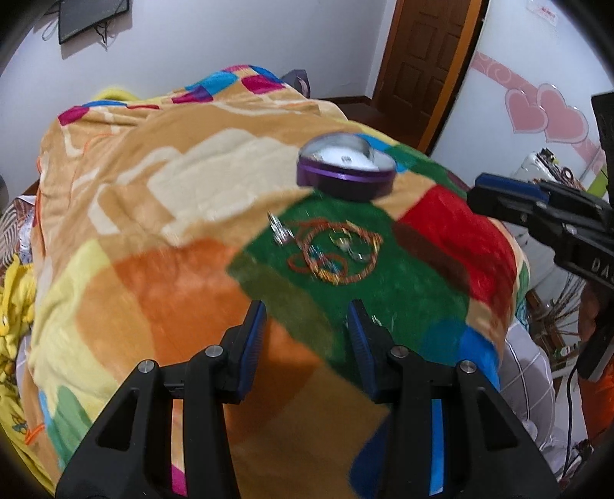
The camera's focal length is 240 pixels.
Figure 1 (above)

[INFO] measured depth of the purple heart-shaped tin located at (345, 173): 21 centimetres
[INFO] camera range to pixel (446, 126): 94 centimetres
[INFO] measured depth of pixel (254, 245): 19 centimetres
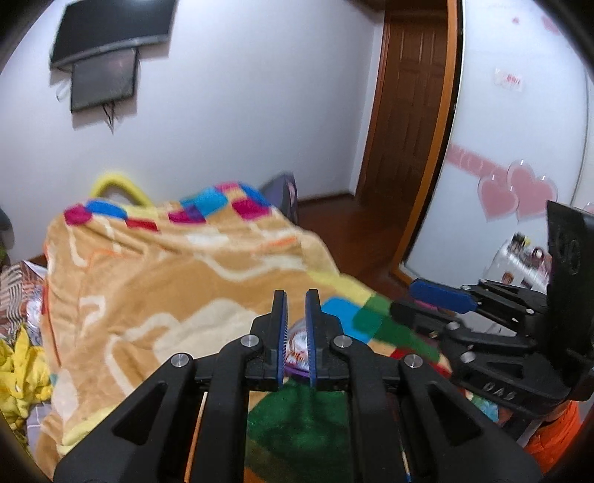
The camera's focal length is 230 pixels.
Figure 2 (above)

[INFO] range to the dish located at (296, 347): 28 centimetres
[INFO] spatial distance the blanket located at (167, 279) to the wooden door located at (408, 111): 200 centimetres
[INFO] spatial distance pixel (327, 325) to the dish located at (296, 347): 21 centimetres
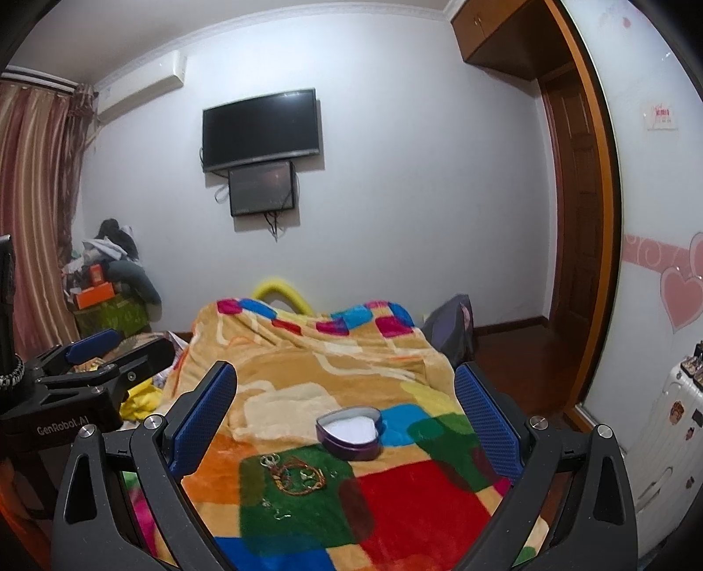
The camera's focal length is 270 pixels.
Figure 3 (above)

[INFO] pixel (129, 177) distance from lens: 143 centimetres
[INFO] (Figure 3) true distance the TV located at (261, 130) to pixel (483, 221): 153 centimetres
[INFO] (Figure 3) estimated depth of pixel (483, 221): 162 centimetres
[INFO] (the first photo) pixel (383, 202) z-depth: 23 centimetres
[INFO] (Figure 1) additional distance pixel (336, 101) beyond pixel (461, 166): 82 centimetres
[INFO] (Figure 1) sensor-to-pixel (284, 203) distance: 21 centimetres
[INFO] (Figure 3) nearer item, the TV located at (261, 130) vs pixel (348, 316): pixel (348, 316)
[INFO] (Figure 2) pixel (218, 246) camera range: 59 centimetres
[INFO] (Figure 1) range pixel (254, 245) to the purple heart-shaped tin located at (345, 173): 10 centimetres
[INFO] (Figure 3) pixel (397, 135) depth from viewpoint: 146 centimetres
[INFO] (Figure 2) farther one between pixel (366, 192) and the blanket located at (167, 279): pixel (366, 192)
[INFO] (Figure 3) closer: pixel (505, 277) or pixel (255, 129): pixel (255, 129)
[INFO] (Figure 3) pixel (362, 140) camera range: 147 centimetres
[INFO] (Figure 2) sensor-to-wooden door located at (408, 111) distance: 152 centimetres
